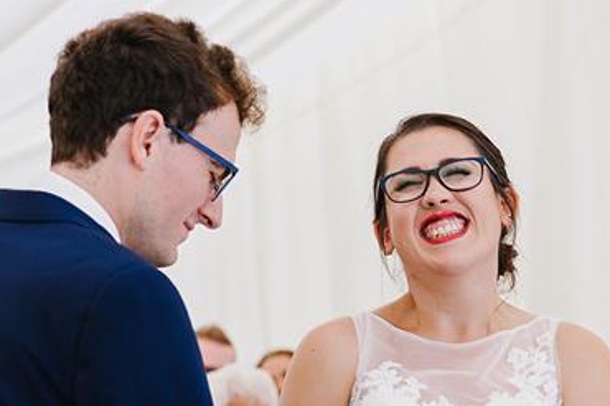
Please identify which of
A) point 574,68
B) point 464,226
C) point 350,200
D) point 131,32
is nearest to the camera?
point 131,32

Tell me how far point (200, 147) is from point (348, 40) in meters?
6.78

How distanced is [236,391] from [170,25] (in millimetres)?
3552

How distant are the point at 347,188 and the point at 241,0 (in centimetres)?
148

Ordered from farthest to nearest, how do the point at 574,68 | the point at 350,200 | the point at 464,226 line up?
the point at 350,200 → the point at 574,68 → the point at 464,226

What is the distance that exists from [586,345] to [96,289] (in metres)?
1.17

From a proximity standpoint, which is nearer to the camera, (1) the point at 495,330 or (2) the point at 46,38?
(1) the point at 495,330

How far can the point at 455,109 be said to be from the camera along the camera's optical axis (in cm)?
828

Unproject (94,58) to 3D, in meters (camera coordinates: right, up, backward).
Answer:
(-0.28, 0.19, -2.20)

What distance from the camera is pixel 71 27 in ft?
27.2

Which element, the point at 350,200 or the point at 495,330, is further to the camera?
the point at 350,200

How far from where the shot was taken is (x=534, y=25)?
25.8 ft

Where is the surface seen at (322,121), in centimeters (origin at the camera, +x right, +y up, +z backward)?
(10, 46, -939)

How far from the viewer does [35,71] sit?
8.74m

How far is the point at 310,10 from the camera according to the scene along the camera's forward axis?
8.31 meters

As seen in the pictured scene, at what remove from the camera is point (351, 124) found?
9186mm

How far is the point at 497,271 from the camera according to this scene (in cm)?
298

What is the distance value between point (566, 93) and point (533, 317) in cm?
487

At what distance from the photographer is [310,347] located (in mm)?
2837

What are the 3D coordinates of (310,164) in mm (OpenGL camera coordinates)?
(31, 223, -9537)

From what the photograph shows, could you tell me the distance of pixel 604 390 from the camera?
278cm

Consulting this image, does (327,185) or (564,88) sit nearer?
(564,88)

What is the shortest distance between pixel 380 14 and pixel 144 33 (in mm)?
6451
